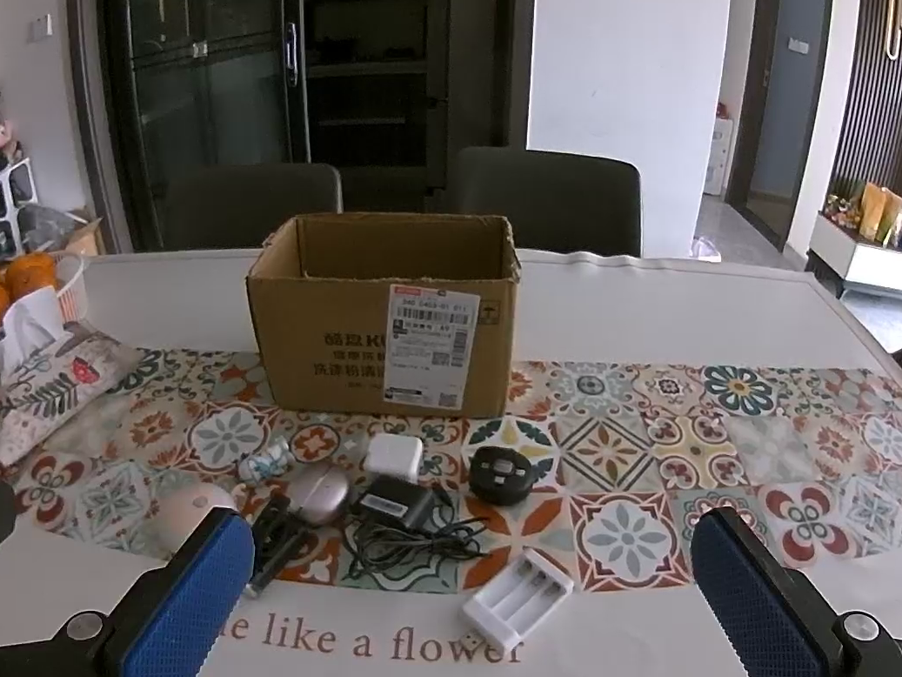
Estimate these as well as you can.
Is the width of the black round gadget under 3.5 inches? (Y/N) Y.
If the robot picked up the white battery charger @ <521, 598>, which way would it have to carry it in the image to reach the white cube charger @ <395, 457>, down or up? Up.
